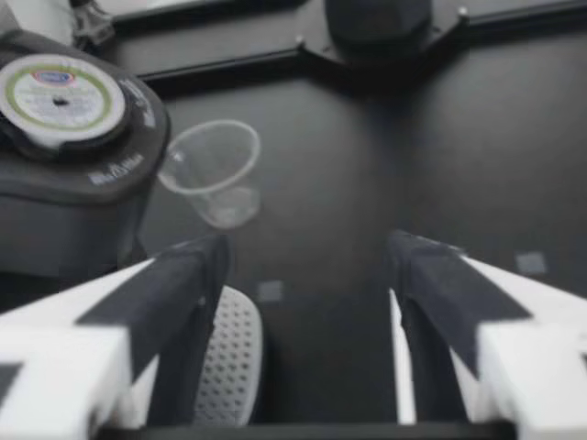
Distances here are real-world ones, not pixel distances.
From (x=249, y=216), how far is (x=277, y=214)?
0.026 metres

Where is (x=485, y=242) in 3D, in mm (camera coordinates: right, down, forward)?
(137, 20, 461)

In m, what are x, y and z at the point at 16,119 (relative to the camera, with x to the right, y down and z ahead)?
(-0.112, -0.037, 0.221)

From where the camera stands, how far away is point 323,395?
41.1cm

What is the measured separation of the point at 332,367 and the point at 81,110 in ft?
0.861

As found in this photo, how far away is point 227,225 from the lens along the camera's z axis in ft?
1.733

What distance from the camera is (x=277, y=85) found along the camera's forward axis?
641 millimetres

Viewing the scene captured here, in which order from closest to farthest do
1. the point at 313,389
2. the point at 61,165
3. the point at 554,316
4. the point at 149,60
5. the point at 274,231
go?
the point at 554,316 → the point at 61,165 → the point at 313,389 → the point at 274,231 → the point at 149,60

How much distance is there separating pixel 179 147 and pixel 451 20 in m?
0.315

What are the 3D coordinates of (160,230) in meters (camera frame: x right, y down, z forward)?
(-0.141, 0.013, 0.544)

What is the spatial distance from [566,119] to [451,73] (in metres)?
0.125

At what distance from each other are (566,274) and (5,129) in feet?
1.233

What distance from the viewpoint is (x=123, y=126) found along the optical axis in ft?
0.806

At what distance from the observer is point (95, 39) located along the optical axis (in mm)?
770

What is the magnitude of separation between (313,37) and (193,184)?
0.778ft

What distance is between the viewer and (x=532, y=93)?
55.0cm

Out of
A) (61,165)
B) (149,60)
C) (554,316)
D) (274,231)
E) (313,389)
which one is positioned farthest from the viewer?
(149,60)

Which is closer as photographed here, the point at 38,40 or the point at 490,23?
the point at 38,40

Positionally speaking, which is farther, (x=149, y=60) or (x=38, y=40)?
(x=149, y=60)

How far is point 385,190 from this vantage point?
20.30 inches

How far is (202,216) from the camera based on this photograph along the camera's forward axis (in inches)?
20.96

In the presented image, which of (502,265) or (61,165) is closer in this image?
(61,165)

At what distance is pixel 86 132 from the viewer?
233 millimetres
